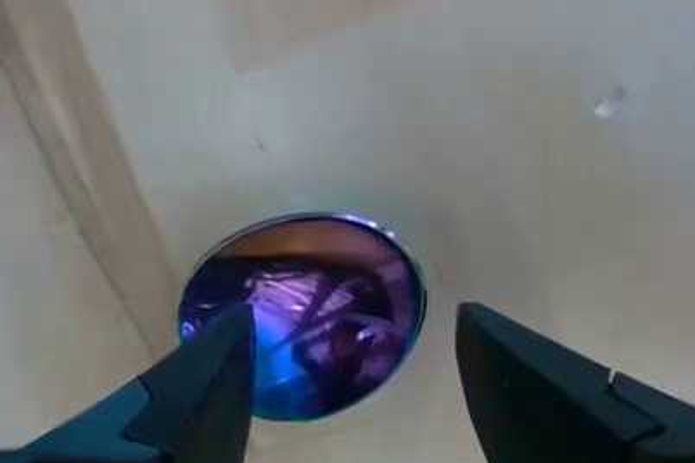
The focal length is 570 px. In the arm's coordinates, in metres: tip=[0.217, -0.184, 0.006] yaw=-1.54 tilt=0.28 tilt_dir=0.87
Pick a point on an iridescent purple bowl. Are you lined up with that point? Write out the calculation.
Iridescent purple bowl: pixel (320, 268)
Where the gripper would land: (371, 323)
Gap right in the picture ≈ -0.011 m
Gap up in the picture ≈ 0.011 m
Picture right, in the arm's axes = (cos(yaw), sin(yaw)) = (cos(-1.54), sin(-1.54)) = (0.031, -1.000)
Picture up, in the arm's axes = (-sin(yaw), cos(yaw)) = (1.000, 0.031)
Move = gap right * picture right + gap up * picture up = -0.011 * (0.031, -1.000) + 0.011 * (1.000, 0.031) = (0.011, 0.011) m
New position = tip + move = (0.217, -0.184) + (0.011, 0.011) = (0.228, -0.173) m
Length of the move = sqrt(0.011^2 + 0.011^2) = 0.016 m
Lined up (within 0.02 m)? 0.016 < 0.02, so yes
